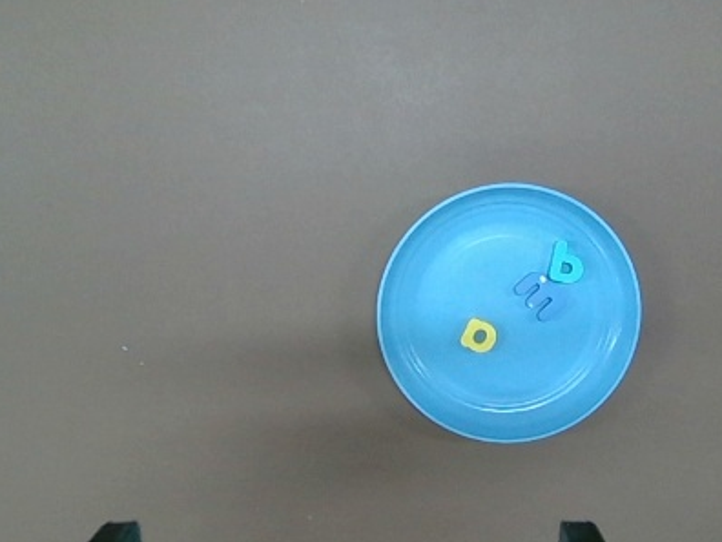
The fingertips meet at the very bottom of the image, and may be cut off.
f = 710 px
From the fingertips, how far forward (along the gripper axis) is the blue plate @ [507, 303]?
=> 38.1 centimetres in the pointing direction.
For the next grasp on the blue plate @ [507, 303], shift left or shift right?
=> Right, judging by the image.
